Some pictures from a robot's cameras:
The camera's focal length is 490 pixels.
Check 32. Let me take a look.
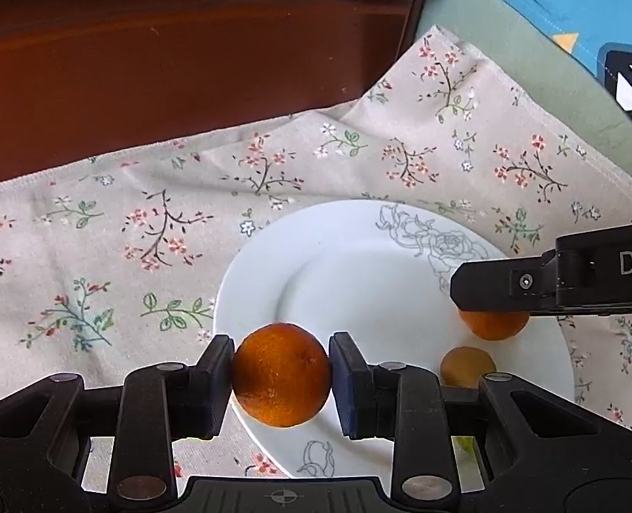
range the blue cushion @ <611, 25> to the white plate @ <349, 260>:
0.234 m
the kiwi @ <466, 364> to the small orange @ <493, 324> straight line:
0.050 m
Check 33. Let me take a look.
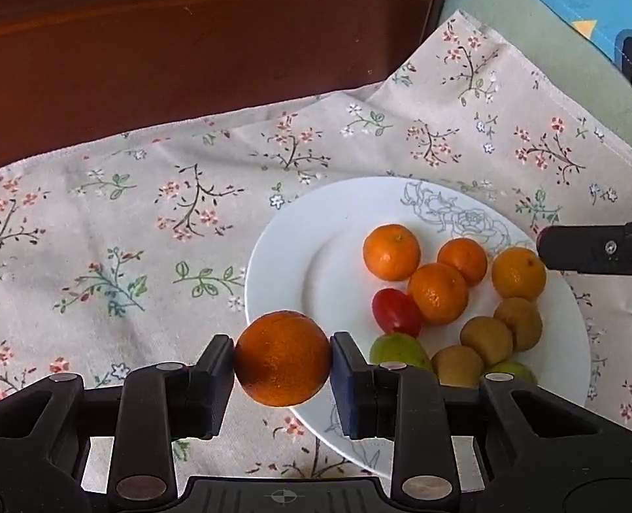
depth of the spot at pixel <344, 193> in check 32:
0.345 m
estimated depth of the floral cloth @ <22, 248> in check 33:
0.245 m
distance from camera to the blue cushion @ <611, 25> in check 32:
0.250 m
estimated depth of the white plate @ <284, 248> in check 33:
0.269 m
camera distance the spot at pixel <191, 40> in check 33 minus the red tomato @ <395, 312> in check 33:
0.041 m
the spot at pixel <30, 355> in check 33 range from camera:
0.207 m
